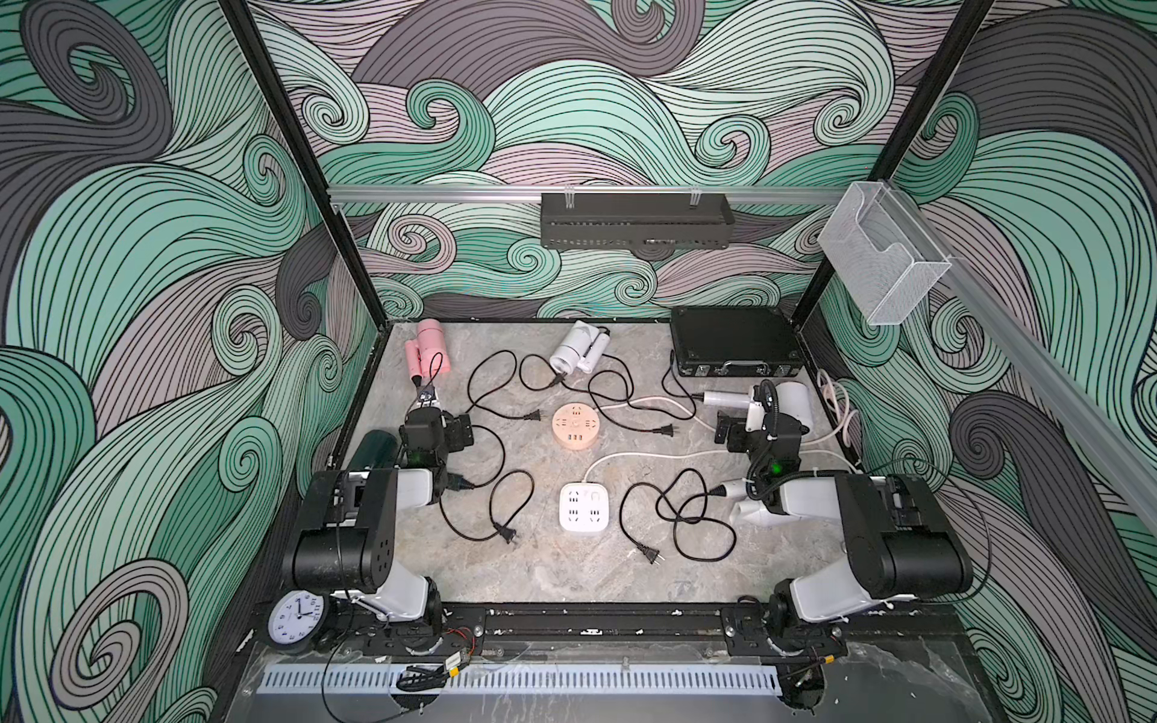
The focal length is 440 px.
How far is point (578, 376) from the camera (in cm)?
111.4
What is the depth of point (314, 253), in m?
0.962
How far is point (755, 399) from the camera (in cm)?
84.1
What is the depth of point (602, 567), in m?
0.823
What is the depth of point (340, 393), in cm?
107.3
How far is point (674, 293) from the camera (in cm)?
121.1
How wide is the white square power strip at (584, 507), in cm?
10.1
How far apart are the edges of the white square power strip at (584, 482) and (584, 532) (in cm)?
9.6
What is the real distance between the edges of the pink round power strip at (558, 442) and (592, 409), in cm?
10.9
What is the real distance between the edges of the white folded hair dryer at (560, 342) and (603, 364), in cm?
12.2
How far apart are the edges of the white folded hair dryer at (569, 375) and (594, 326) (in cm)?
15.7
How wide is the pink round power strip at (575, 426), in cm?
10.7
